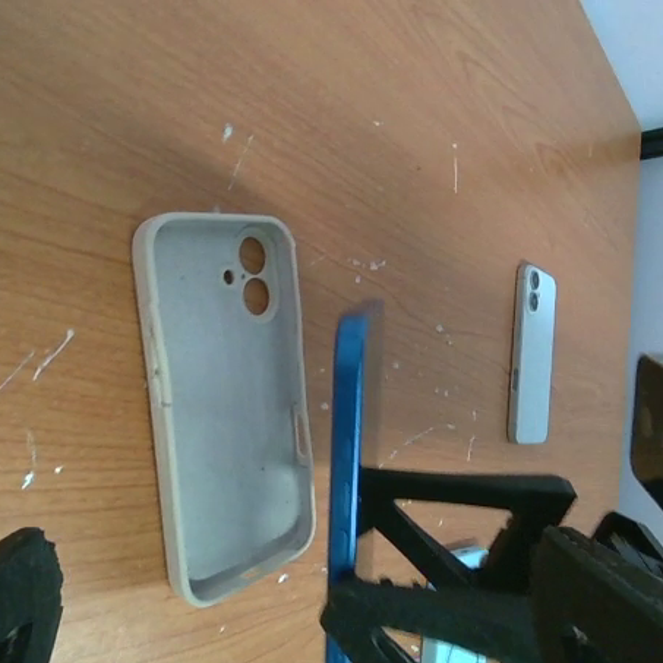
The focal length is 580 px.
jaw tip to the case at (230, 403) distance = 15.0 cm
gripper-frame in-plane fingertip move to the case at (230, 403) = left by 2.7 cm, down by 4.9 cm
